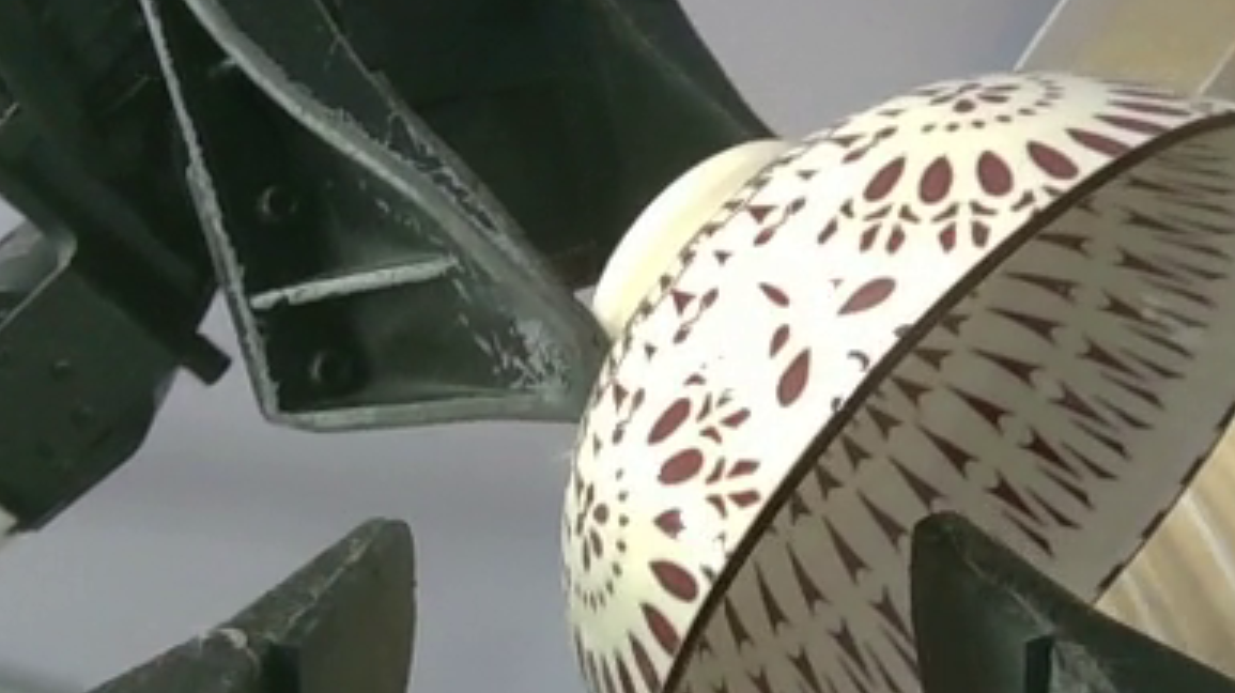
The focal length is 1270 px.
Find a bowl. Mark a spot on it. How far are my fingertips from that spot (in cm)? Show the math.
Where the fingertips would meet: pixel (659, 536), depth ≈ 15.0 cm
Bowl: pixel (835, 264), depth ≈ 12.0 cm
Ahead = object depth - fingertip depth = 12.0 - 15.0 = -3.0 cm
Right of the fingertips ≈ 1.7 cm
Down from the fingertips ≈ -2.9 cm
Total distance = sqrt(ahead^2 + right^2 + down^2) = sqrt((-3.0)^2 + 1.7^2 + (-2.9)^2) = 4.5 cm
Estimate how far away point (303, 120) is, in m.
0.193
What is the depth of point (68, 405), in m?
0.318
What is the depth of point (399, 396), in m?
0.213
